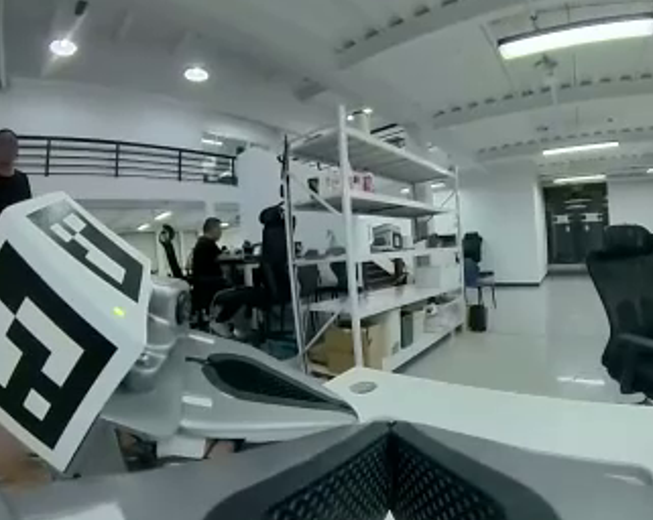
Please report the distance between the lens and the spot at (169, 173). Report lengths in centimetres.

606.4 cm

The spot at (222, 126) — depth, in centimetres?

657.9 cm

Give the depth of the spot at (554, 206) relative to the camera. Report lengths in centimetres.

397.4 cm

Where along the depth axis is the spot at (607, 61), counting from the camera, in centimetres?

170.0 cm

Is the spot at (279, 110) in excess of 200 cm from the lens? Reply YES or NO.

YES

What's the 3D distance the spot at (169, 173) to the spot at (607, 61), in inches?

274.9 in

